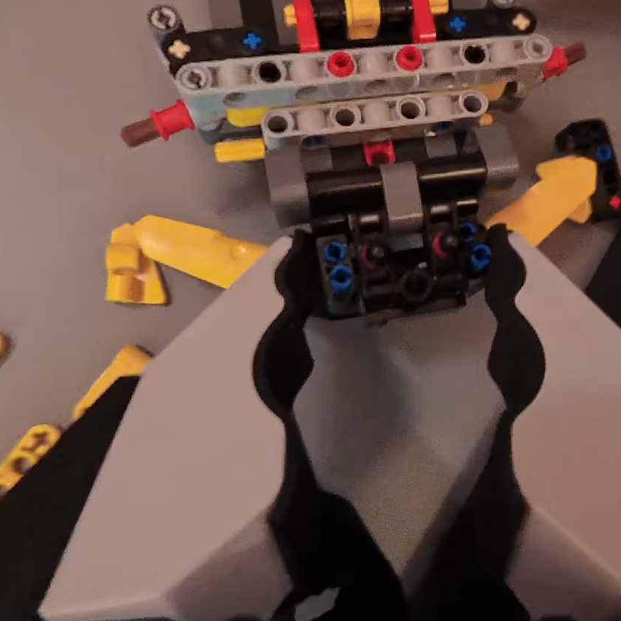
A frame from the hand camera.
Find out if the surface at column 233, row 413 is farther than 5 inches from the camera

nope

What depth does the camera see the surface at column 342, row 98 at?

approximately 5.6 inches

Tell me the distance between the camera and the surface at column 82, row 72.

approximately 7.1 inches

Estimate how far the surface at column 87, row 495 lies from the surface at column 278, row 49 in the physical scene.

approximately 4.1 inches

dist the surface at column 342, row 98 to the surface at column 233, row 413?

approximately 3.4 inches

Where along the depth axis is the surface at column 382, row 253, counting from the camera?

approximately 5.1 inches

